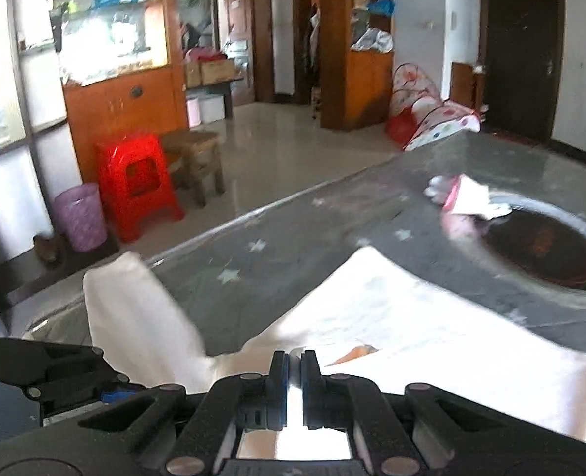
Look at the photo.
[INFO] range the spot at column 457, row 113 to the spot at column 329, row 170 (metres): 1.28
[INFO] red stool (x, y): column 140, row 182
